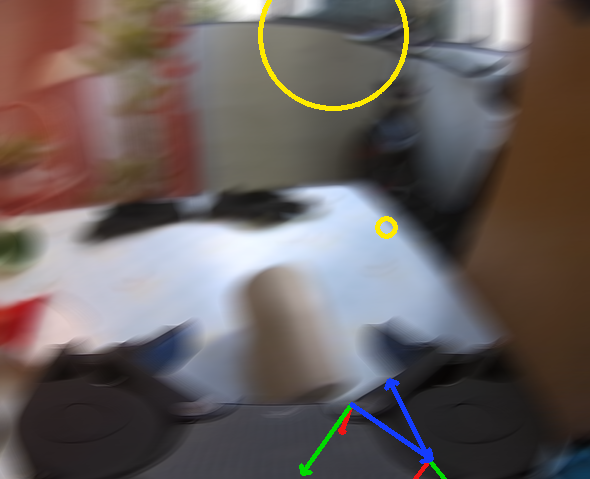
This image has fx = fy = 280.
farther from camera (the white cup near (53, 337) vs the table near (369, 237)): The table
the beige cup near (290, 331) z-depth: 191 mm
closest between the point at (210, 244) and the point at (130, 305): The point at (130, 305)
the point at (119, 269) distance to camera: 316 mm
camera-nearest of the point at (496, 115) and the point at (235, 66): The point at (496, 115)
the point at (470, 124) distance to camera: 891 mm
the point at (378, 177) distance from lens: 1118 mm
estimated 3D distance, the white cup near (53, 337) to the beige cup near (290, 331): 211 mm
